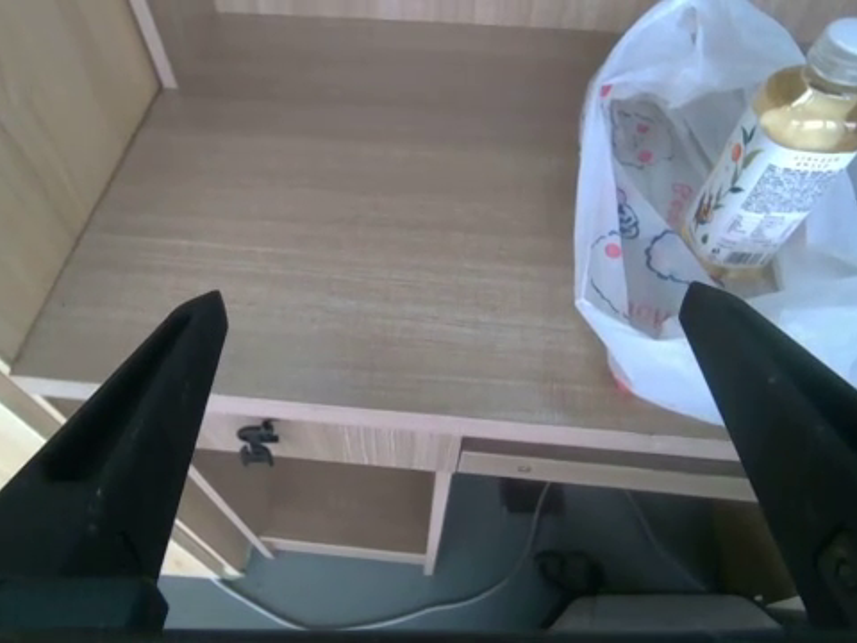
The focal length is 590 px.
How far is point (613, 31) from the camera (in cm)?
61.3
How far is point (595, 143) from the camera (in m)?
0.408
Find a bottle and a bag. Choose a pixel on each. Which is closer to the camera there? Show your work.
Bottle: at (798, 136), depth ≈ 33.5 cm
Bag: at (700, 52), depth ≈ 47.2 cm
Comparison: 33.5 < 47.2
Closer to the camera: bottle
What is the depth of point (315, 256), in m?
0.444
